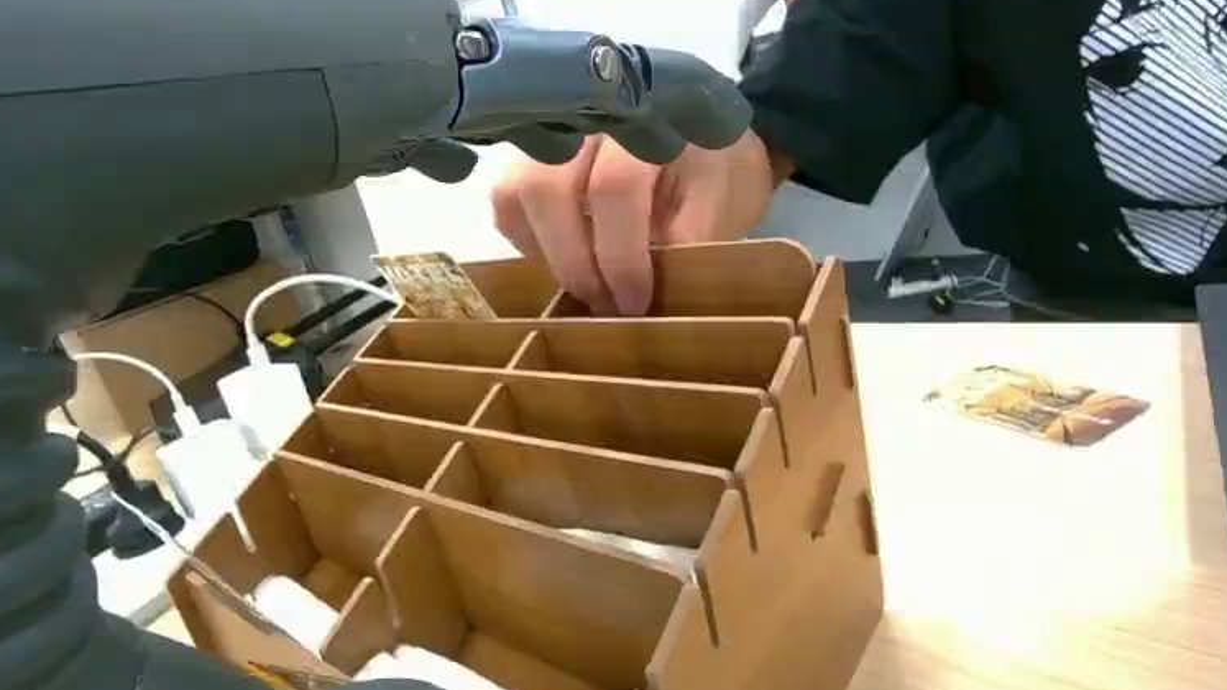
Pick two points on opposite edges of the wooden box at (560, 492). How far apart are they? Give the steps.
True span ~ 23.8 cm
Edges: (243, 515), (867, 471)
Span in the image = sqrt((867 - 243)**2 + (515 - 471)**2) = 626 px
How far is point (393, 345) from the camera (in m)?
0.335
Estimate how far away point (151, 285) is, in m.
0.731
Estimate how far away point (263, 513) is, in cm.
28.7
